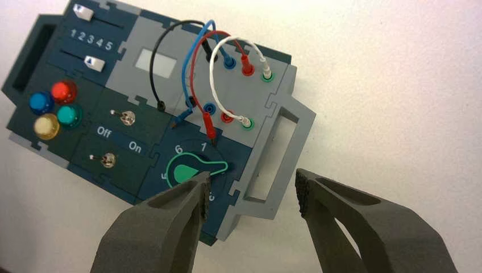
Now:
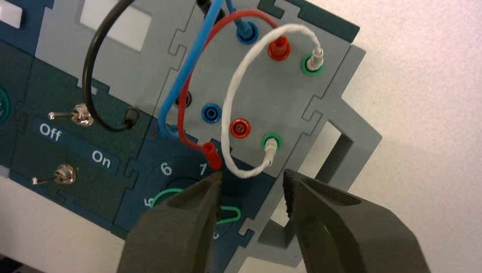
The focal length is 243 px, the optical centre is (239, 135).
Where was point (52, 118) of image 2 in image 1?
[112, 113]
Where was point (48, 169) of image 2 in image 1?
[96, 159]
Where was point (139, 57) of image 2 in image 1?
[167, 81]
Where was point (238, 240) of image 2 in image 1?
[228, 200]
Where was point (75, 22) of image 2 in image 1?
[132, 66]
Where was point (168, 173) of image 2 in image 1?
[180, 152]
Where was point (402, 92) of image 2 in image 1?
[343, 107]
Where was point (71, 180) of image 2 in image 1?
[111, 165]
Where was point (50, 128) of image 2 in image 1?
[104, 129]
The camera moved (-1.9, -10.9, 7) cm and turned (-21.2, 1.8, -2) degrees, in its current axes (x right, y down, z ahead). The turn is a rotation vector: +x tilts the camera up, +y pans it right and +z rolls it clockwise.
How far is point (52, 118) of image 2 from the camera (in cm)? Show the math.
Same point in image 1: (112, 113)
Lens distortion: small
With the camera's turn undone = (112, 113) rotated by (21.2, -1.8, 2) degrees = (89, 8)
Disparity in y = 8 - 118 = -110 px
Pixels from centre = 8 - 135 = -127 px
Depth = (focal length × move down - pixels from centre × move ahead) / disparity = (243 × (-10.9) - (-127) × 7) / (-110) = (-2648.7 - (-889)) / (-110) = -1759.7 / (-110) = 16.0 cm
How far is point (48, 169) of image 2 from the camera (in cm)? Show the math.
Same point in image 1: (96, 159)
Lens distortion: small
With the camera's turn undone = (96, 159) rotated by (21.2, -1.8, 2) degrees = (81, 61)
Disparity in y = 61 - 169 = -108 px
Pixels from centre = 61 - 135 = -74 px
Depth = (focal length × move down - pixels from centre × move ahead) / disparity = (243 × (-10.9) - (-74) × 7) / (-108) = (-2648.7 - (-518)) / (-108) = -2130.7 / (-108) = 19.7 cm
